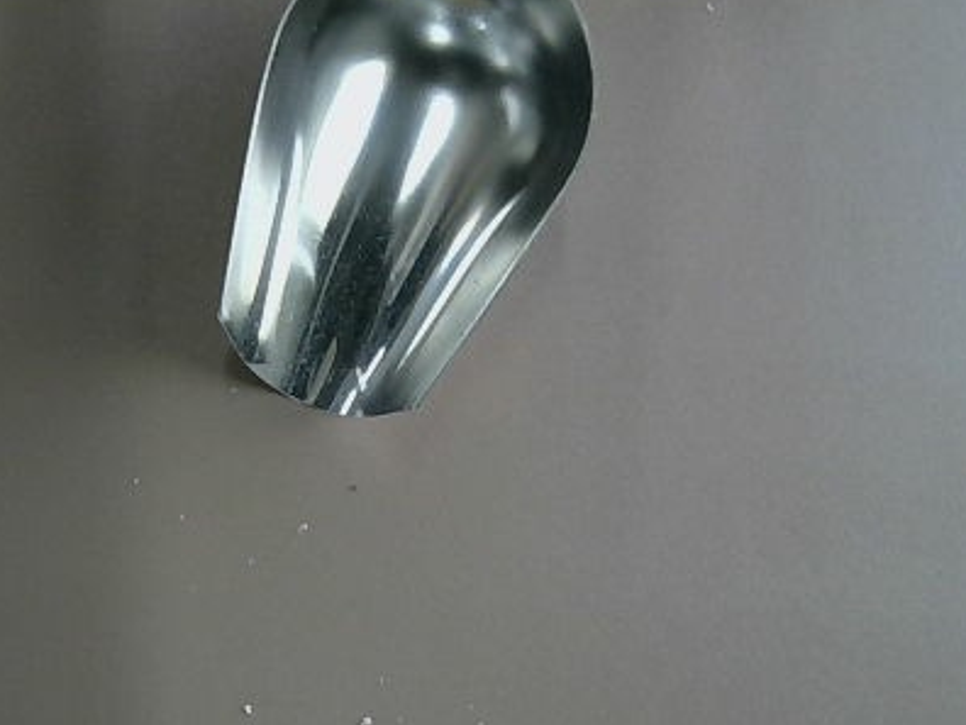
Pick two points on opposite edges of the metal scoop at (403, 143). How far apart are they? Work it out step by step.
Physical span ≈ 9.5 cm
Opposite edges: (257, 107), (564, 184)
Apparent span = √((564 − 257)² + (184 − 107)²) = 317 px
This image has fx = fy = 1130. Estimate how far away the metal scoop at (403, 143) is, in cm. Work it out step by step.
Distance from the camera = focal length × physical span / apparent span = 1130 × 9.5 / 317 = 33.9 cm
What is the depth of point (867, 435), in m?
0.384
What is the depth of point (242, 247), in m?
0.342
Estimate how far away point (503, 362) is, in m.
0.375
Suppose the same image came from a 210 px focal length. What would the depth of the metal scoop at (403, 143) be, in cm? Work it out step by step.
Distance from the camera = focal length × physical span / apparent span = 210 × 9.5 / 317 = 6.3 cm
